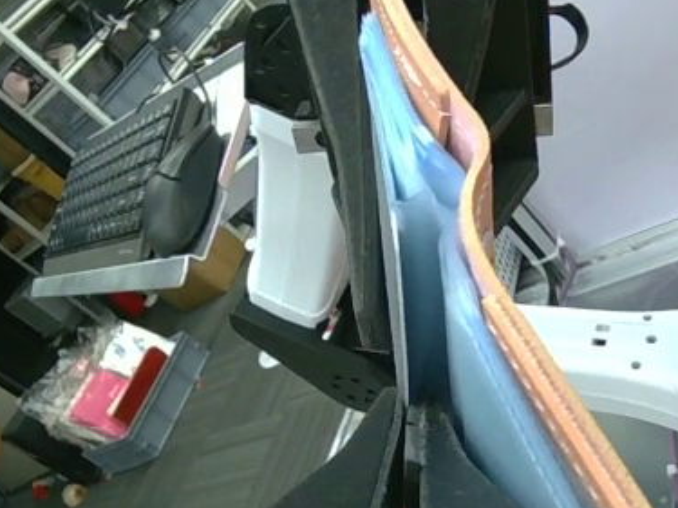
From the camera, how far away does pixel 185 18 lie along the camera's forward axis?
4.462m

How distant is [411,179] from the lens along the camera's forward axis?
0.412 feet

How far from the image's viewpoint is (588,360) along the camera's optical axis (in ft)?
1.411

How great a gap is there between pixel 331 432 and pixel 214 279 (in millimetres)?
1831

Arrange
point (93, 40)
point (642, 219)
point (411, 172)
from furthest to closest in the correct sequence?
point (93, 40) > point (642, 219) > point (411, 172)

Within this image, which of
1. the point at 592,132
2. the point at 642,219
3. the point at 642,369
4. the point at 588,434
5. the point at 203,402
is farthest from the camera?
the point at 203,402

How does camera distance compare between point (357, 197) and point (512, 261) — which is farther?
point (512, 261)

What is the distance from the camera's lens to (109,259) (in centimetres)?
66.9

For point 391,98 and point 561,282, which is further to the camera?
point 561,282

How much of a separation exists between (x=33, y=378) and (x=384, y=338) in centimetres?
434.9

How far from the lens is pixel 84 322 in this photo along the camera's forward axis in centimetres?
475.1

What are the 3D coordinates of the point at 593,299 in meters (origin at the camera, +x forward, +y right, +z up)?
(0.741, 0.253, -0.044)

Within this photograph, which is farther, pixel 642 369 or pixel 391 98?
pixel 642 369

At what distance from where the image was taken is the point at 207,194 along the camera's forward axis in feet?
1.809

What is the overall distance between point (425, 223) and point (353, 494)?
0.048 meters

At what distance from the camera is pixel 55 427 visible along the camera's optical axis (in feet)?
11.930

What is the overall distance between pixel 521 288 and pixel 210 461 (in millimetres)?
2473

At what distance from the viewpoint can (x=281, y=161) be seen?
1.289 feet

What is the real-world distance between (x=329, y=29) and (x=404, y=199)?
0.073 metres

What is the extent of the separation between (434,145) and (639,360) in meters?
0.336

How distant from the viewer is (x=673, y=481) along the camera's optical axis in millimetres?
524

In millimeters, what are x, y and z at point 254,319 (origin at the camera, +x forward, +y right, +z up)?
(502, -51, -42)

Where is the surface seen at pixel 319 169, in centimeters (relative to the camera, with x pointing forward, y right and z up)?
(38.9, -0.8, 4.1)
